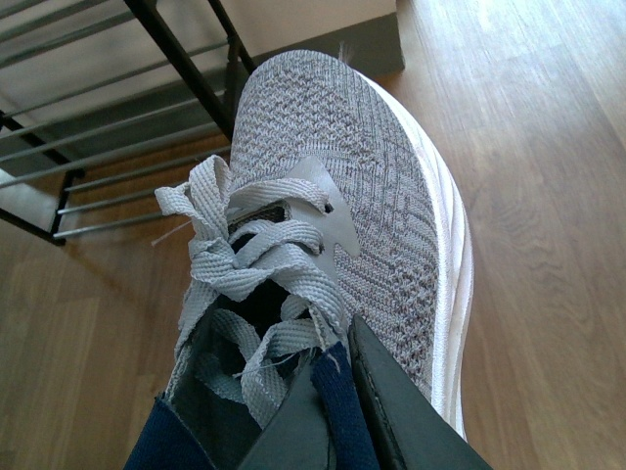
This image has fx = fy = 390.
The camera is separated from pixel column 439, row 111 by 682 mm.
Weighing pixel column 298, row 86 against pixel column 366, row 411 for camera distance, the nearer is pixel column 366, row 411.
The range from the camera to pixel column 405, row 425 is 63 mm.
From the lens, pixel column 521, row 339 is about 497 mm away.
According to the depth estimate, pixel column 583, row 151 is 582 mm from the camera.
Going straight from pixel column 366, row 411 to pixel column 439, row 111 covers 695 mm.
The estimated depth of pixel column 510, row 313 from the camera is 514 mm.
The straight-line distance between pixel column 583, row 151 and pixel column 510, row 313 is 283 mm.
